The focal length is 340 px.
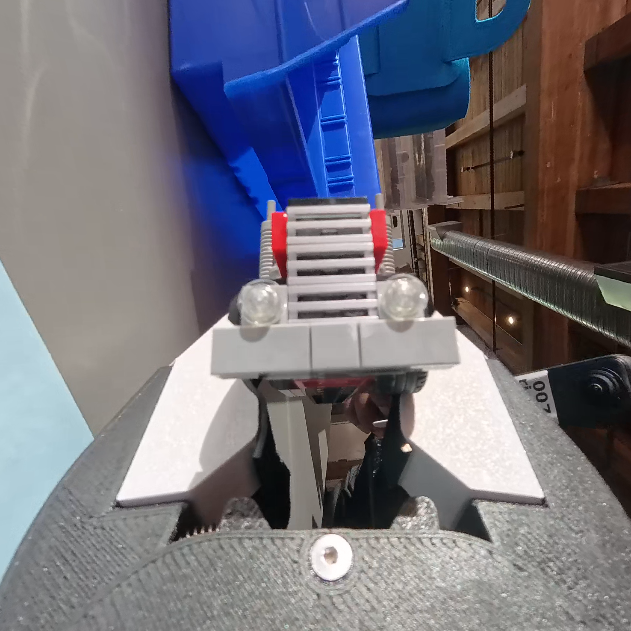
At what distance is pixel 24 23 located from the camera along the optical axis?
0.277 feet

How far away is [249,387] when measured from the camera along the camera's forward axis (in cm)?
8.6

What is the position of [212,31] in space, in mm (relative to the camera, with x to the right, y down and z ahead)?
(-43, -119, 152)

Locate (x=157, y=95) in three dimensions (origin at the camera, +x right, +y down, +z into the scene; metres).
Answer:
(-0.062, -0.086, 0.142)

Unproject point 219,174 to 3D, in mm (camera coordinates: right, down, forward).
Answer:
(-53, -79, 201)

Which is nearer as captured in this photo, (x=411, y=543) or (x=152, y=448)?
(x=411, y=543)

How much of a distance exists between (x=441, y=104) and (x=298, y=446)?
491 mm

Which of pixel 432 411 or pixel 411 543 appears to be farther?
pixel 432 411

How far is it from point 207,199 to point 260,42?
7.0 cm

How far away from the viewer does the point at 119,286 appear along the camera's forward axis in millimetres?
102

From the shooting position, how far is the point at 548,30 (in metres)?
3.01

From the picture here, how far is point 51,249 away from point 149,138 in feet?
0.23

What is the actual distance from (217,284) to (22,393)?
4.29 inches

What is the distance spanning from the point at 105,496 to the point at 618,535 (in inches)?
3.46

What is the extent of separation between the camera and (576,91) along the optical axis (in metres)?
3.12

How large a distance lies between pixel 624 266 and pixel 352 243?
105.74 inches

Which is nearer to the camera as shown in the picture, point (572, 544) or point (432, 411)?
point (572, 544)

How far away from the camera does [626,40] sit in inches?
101.27

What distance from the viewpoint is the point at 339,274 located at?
0.285 ft

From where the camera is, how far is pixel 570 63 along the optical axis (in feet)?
10.06

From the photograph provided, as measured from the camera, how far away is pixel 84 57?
0.10 metres
